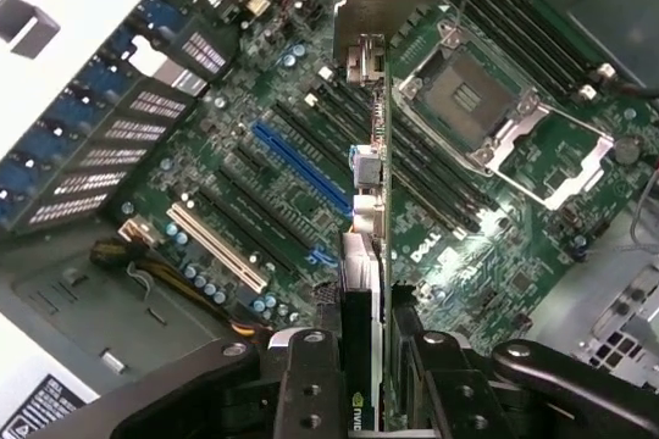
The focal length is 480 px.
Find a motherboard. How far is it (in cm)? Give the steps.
Position in the image: (247, 192)
Edge pixels: (240, 36), (549, 288)
Size in pixels = sqrt((549 - 240)^2 + (288 - 36)^2) = 399 px
Actual size: about 29.2 cm
Distance from the camera = focal length * actual size / size in pixels = 480 * 29.2 / 399 = 35.1 cm
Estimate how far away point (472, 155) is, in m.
0.35
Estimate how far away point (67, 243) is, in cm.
28.2
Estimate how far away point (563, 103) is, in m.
0.35
